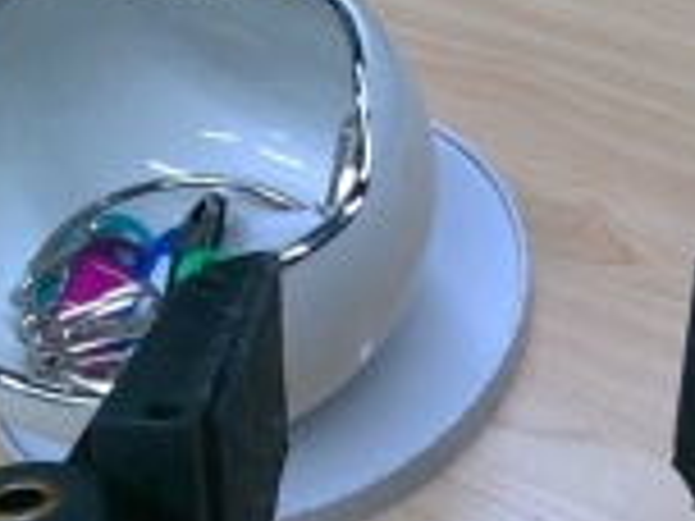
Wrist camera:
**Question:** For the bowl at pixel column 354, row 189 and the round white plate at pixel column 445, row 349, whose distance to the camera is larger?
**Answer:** The round white plate, I'd say.

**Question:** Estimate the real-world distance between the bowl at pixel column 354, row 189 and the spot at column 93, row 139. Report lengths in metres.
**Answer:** Roughly 0.116 m in a straight line.

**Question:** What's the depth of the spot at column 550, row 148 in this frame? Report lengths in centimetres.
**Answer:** About 33.9 cm.

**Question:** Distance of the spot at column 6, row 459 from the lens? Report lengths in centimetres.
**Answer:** It's about 29.1 cm away.

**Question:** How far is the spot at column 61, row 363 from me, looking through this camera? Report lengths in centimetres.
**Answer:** 24.6 cm.

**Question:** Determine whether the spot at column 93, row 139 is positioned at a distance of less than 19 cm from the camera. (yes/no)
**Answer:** no

